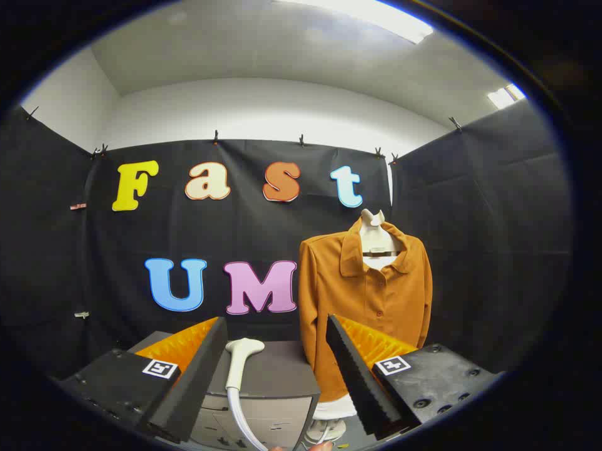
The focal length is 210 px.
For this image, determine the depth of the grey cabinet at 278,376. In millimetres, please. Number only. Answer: 368
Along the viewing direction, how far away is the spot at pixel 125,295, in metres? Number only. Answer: 0.689
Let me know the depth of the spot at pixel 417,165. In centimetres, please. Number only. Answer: 105.9
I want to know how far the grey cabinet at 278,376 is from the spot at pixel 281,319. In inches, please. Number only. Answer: 22.6
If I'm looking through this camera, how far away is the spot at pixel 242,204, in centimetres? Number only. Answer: 97.0
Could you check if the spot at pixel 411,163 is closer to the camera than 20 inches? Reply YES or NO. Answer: NO
